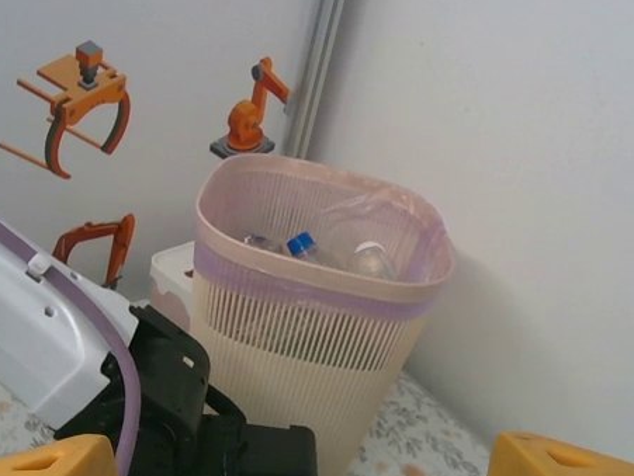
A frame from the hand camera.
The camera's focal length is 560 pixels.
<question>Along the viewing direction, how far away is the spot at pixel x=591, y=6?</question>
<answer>63.9 cm</answer>
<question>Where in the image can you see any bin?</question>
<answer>x=318, y=337</answer>
